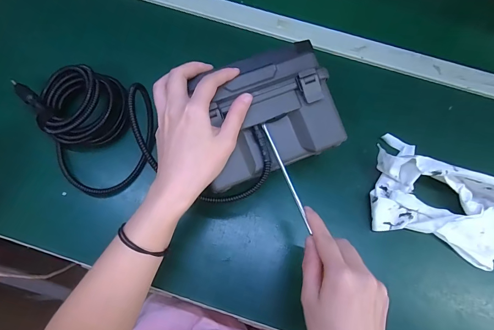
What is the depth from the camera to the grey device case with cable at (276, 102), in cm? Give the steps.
Edges: (40, 130), (334, 100)
True span across the view ≈ 36.0 cm
Span in pixels = √((334 - 40)² + (130 - 100)²) = 296 px
Focal length ≈ 320 px
Depth = focal length · true span / span in pixels = 320 · 36.0 / 296 = 38.9 cm
